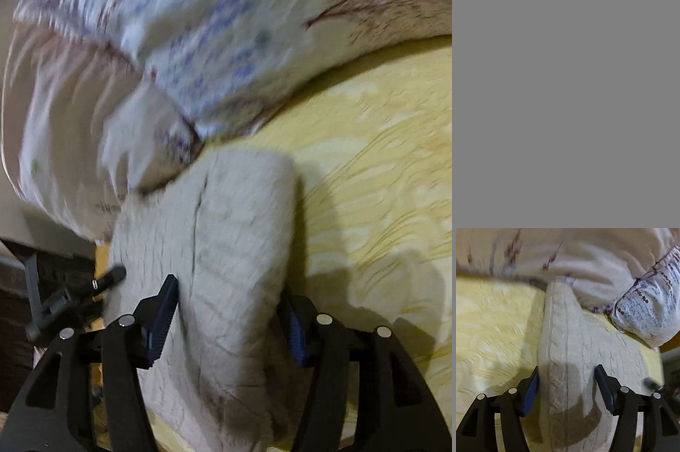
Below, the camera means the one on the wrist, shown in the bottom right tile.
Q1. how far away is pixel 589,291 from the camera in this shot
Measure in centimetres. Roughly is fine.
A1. ~16 cm

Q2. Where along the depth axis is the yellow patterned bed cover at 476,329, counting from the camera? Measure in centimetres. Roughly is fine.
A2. ~10 cm

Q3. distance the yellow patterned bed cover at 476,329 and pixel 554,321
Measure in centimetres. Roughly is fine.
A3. ~9 cm

